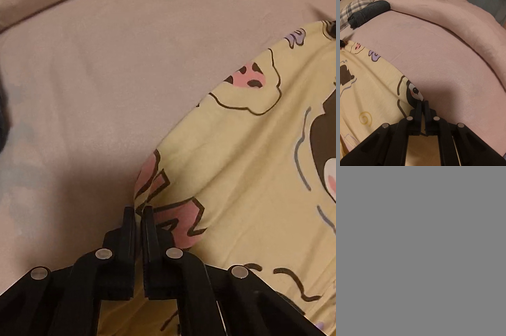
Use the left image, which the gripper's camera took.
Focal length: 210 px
depth reading for the pink bed sheet seen at column 89, row 78:
7 inches
distance the pink bed sheet seen at column 89, row 78 to the point at column 40, row 117:
2 inches
estimated 3D distance, the point at column 274, row 165 to the point at column 28, row 201:
8 inches
